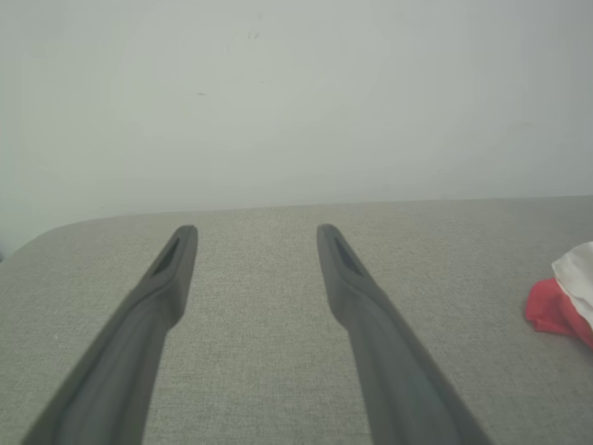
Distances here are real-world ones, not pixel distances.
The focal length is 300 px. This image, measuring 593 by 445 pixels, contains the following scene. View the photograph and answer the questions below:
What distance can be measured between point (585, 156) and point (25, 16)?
1.174m

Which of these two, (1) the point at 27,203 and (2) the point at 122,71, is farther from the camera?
(1) the point at 27,203

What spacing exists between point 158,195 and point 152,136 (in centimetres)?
13.6

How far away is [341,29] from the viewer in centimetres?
53.0

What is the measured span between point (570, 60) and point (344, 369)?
736mm

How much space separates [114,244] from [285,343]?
29.0cm

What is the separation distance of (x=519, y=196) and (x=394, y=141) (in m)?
0.336

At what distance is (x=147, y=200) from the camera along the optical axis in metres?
0.666

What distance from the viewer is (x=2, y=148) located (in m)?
0.584

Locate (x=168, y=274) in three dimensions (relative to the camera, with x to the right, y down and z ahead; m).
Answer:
(-0.033, 0.013, 0.076)

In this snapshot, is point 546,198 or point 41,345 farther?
point 546,198

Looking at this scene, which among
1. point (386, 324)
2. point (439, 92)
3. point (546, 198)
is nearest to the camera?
point (386, 324)

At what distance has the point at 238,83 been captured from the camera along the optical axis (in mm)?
559

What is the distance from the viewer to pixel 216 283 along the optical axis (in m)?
0.309

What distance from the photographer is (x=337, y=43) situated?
1.772 ft

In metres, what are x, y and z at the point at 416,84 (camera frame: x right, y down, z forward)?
(0.229, -0.265, 0.585)

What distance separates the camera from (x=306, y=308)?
279 millimetres

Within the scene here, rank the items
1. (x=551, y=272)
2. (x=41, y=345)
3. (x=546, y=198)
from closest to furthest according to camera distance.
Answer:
(x=41, y=345) < (x=551, y=272) < (x=546, y=198)

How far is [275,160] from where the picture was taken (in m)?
0.639

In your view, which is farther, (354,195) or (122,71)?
(354,195)

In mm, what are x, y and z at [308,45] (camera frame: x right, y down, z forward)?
(22, -323, 538)

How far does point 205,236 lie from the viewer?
0.400 meters

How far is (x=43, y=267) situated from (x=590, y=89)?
1003mm
